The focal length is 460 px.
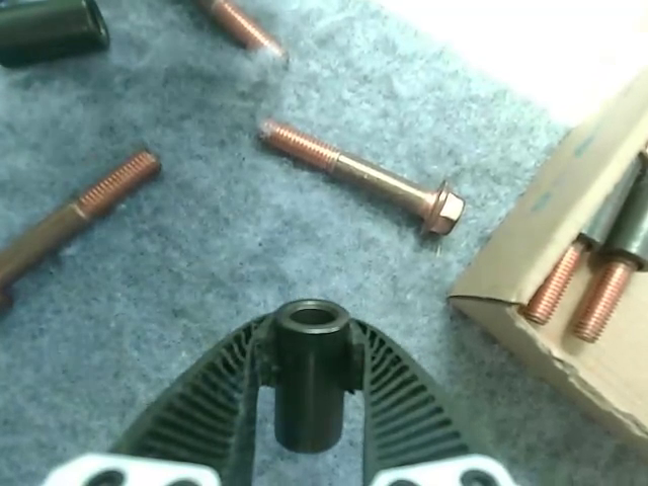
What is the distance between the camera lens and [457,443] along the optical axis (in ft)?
0.264

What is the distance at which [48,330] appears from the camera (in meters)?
0.150

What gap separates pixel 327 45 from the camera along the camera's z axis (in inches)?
6.63

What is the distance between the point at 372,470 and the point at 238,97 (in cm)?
13.1

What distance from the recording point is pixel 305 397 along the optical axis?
116mm

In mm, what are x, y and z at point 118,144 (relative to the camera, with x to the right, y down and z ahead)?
(-75, -34, 158)

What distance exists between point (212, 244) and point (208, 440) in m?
0.085

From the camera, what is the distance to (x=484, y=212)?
0.549ft

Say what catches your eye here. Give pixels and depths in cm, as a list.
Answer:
- black sleeve (307,375): 11.5 cm
- cardboard box (523,235): 13.5 cm
- bolt (360,178): 15.8 cm

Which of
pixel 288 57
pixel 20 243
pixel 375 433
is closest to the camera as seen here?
pixel 375 433

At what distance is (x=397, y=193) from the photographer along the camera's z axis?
15.7cm

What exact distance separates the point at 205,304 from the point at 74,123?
77 mm

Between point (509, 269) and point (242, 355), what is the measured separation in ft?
0.247

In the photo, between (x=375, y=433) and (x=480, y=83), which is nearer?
(x=375, y=433)

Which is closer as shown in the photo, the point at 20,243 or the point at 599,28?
the point at 20,243

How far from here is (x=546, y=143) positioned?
0.565ft

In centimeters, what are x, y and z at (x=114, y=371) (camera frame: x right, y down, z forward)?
(-7.3, 4.2, 15.1)

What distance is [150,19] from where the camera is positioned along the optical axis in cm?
16.4
